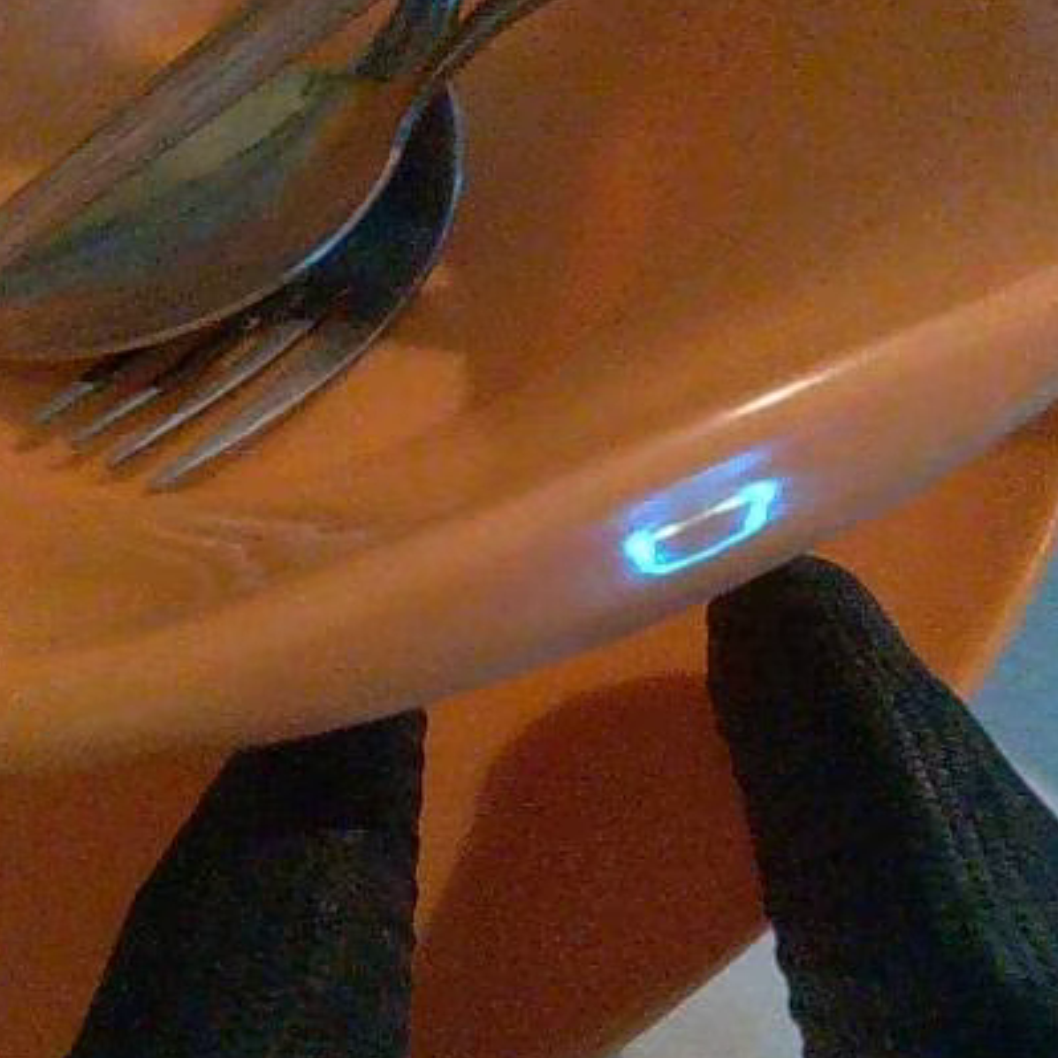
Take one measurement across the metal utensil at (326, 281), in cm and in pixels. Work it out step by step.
Physical size ≈ 4.9 cm
Edges: (110, 454), (459, 177)
Size in the image = √((459 − 110)² + (454 − 177)²) = 446 px
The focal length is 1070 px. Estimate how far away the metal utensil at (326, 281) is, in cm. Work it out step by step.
Depth = focal length × physical size ÷ size in the image = 1070 × 4.9 ÷ 446 = 11.8 cm
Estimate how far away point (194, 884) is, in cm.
6.6
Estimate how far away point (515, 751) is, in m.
0.100
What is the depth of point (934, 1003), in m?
0.061
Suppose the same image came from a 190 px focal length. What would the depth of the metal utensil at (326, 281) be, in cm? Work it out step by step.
Depth = focal length × physical size ÷ size in the image = 190 × 4.9 ÷ 446 = 2.1 cm
